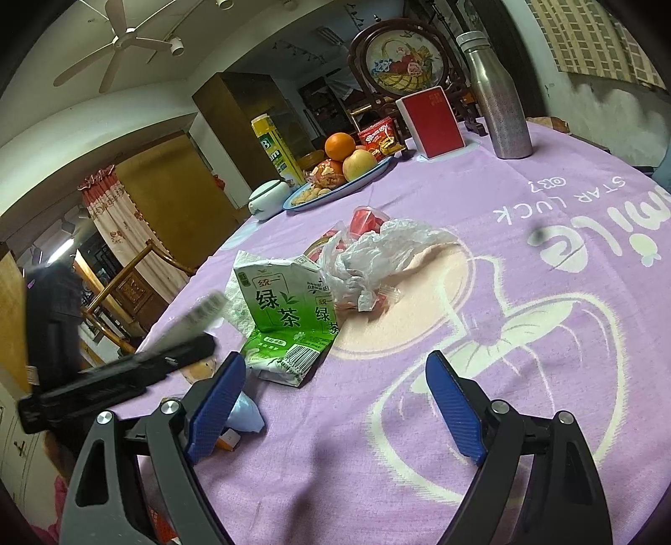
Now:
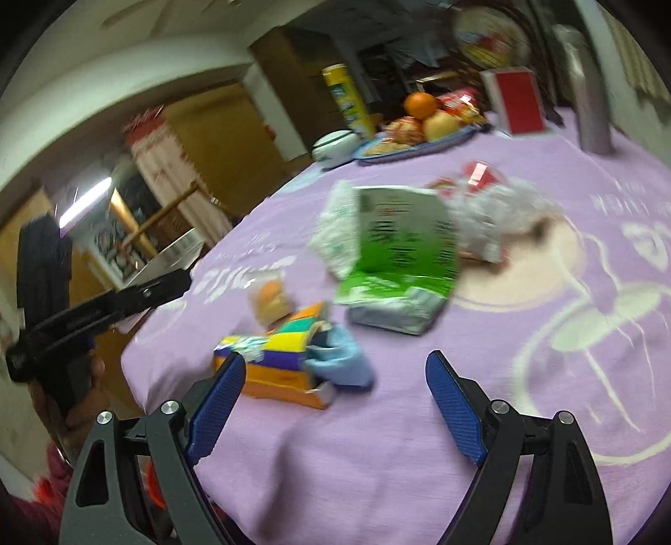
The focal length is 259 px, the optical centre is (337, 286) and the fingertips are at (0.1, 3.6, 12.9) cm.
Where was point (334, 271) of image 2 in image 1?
[245, 334]
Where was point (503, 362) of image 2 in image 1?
[364, 407]
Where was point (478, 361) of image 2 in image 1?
[343, 408]
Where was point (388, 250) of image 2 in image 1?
[278, 313]
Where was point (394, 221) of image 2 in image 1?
[271, 289]
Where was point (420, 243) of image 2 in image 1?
[299, 304]
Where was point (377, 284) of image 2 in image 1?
[269, 344]
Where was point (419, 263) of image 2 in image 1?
[303, 321]
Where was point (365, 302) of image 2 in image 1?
[253, 363]
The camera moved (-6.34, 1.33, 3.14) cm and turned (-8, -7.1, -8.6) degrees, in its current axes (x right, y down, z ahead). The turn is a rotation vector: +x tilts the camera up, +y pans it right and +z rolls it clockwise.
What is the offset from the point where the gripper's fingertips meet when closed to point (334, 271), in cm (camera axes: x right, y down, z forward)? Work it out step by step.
In image 1: (245, 334)
Lens distortion: too large to triangulate
Estimated depth ≈ 22.4 cm
Right of the camera = (x − centre x) × depth ÷ focal length = (334 − 337) × 22.4 ÷ 259 = -0.3 cm
Down from the camera = (y − centre y) × depth ÷ focal length = (271 − 286) × 22.4 ÷ 259 = -1.3 cm
Offset = (right, down, depth) − fingertips = (-0.3, -1.3, 22.4) − (0.1, 3.6, 12.9) = (-0.4, -4.9, 9.5) cm
Is that point where the fingertips would close? no
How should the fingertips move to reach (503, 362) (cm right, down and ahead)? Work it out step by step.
In image 1: (364, 407)
Lens distortion: too large to triangulate
Estimated depth ≈ 11.0 cm
Right of the camera ≈ 8.6 cm
Down from the camera ≈ 3.9 cm
Offset = (right, down, depth) − fingertips = (8.6, 3.9, 11.0) − (0.1, 3.6, 12.9) = (8.5, 0.3, -1.9) cm
Is that point where the fingertips would close? no
